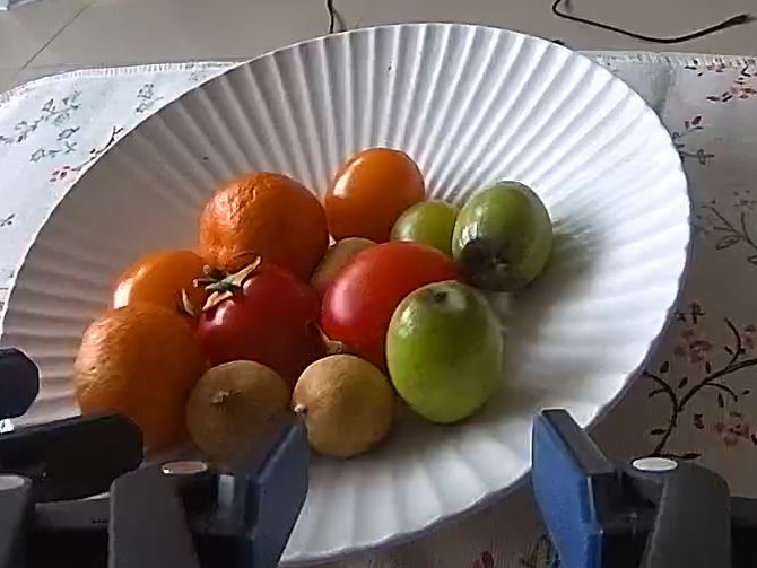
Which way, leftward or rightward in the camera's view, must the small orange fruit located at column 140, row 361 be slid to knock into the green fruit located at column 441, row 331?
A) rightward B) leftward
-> A
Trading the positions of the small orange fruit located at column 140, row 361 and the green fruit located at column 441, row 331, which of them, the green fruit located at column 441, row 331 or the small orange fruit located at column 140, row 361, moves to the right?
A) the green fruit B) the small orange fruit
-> B
